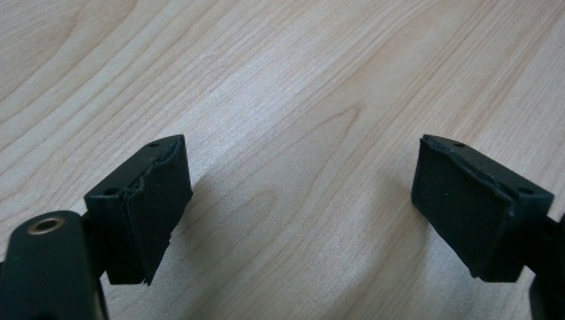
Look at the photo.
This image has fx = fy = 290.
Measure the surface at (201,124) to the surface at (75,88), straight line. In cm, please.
Roughly 5.8 cm.
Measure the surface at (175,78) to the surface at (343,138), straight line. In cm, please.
Roughly 7.5 cm.
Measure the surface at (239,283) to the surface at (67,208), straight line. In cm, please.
Roughly 6.7 cm.
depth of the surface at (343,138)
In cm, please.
Looks like 11.2 cm.
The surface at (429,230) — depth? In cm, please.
The surface at (429,230) sits about 9.9 cm away.
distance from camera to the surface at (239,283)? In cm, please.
9.1 cm, roughly.
